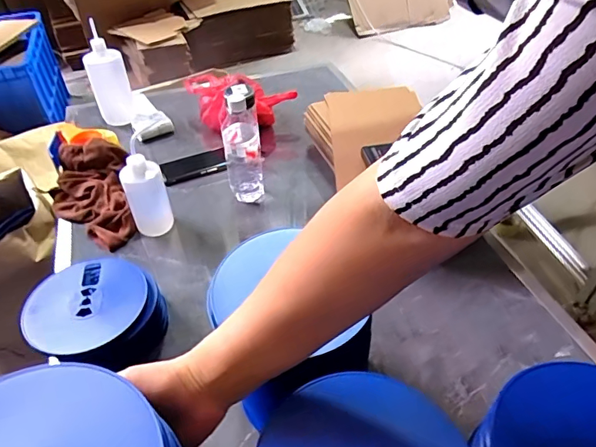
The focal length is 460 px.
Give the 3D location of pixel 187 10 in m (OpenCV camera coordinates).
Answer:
(-0.565, -1.084, 2.333)

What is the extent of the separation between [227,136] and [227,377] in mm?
610

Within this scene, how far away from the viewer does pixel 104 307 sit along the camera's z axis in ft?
2.196

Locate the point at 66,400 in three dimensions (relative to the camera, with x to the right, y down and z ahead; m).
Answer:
(-0.148, 0.113, 0.293)

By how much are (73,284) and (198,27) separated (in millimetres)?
1851

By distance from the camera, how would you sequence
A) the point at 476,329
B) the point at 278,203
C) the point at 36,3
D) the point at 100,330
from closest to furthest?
the point at 100,330
the point at 476,329
the point at 278,203
the point at 36,3

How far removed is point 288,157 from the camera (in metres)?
1.103

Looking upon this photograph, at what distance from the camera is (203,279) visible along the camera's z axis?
81.0 centimetres

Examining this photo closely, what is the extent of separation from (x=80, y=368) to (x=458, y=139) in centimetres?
28.5

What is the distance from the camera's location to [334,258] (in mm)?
322

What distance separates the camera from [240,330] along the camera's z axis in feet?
1.190

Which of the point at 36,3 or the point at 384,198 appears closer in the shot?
the point at 384,198

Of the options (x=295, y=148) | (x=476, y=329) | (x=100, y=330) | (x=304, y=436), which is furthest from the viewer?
(x=295, y=148)

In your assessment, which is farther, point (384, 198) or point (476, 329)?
point (476, 329)

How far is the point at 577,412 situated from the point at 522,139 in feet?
0.976

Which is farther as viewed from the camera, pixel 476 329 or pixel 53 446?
pixel 476 329

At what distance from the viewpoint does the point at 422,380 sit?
0.665m

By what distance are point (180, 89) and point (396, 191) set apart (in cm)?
119.1

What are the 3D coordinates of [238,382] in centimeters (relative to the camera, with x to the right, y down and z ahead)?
(-4.9, 13.0, 37.3)

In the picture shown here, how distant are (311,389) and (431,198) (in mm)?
222

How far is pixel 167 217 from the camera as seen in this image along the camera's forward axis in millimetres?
905

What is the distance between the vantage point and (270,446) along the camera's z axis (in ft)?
1.227

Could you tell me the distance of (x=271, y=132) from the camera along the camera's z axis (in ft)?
3.703
